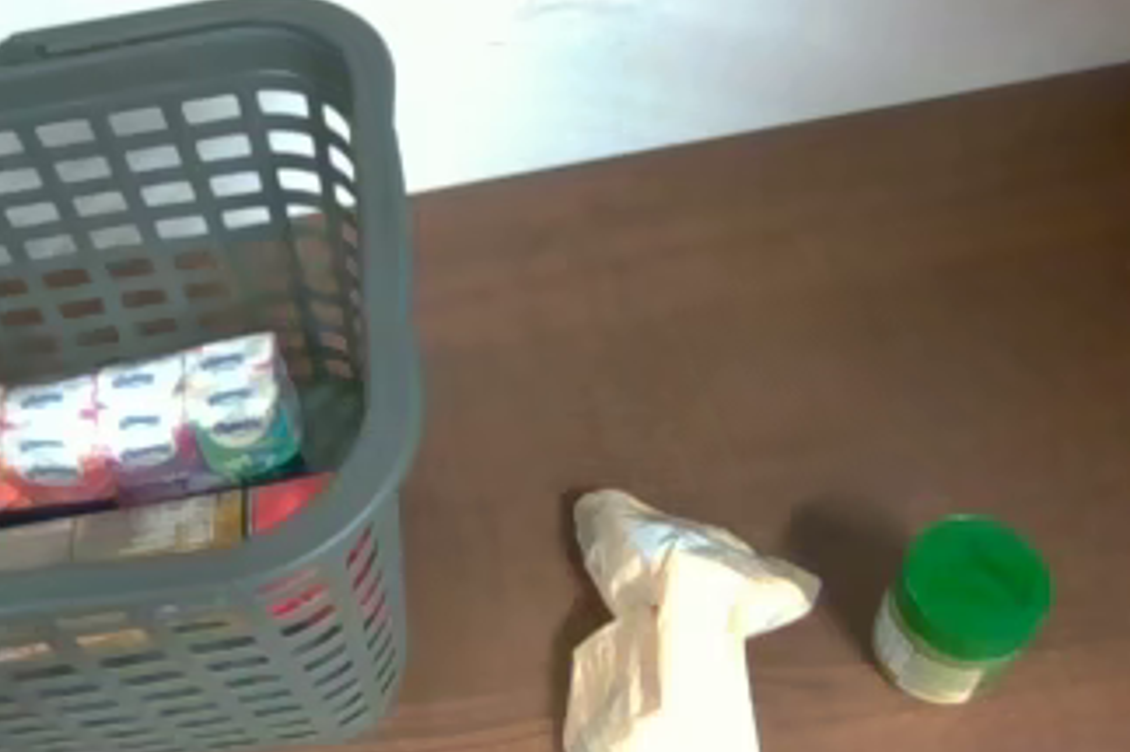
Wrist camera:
| the jar end-to-end length | 9.7 centimetres. |
